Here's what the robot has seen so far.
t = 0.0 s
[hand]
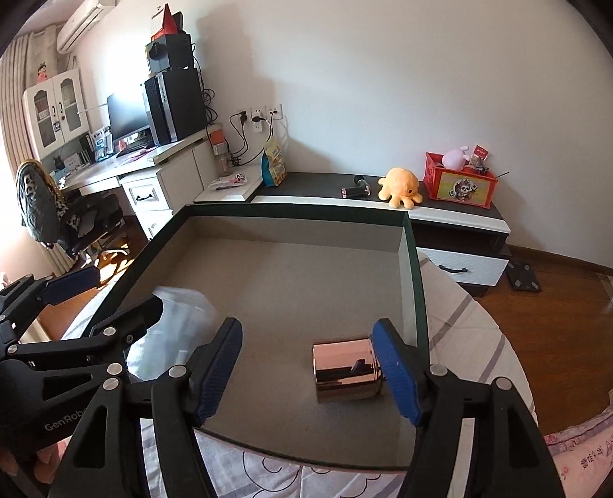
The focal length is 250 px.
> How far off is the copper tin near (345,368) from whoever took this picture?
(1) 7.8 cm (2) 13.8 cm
(2)
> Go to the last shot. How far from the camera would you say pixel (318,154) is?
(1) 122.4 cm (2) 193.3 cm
(1)
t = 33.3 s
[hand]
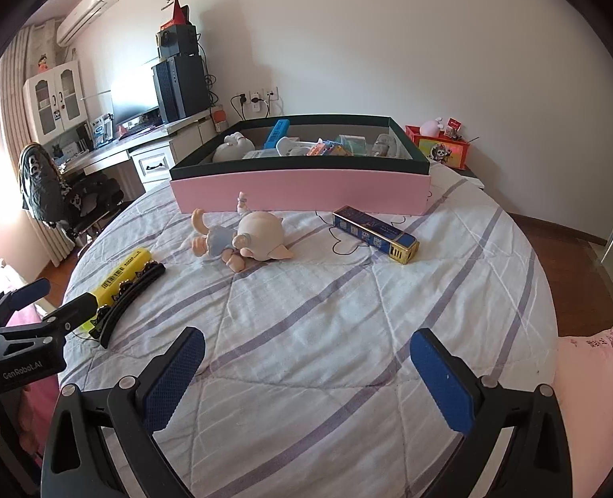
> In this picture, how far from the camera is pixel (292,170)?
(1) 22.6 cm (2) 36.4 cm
(1)
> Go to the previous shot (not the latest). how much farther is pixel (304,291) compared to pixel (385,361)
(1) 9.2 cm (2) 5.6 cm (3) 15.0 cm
(3)
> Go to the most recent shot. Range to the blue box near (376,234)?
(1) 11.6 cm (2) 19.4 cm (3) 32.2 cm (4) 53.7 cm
(2)
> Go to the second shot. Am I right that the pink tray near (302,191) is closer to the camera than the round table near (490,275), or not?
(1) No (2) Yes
(1)
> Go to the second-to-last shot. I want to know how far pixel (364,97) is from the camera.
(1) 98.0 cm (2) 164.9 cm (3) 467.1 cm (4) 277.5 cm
(1)
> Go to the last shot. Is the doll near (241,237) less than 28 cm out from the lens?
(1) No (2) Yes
(2)
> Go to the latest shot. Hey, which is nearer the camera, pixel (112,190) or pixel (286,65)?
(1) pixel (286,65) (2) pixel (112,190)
(1)
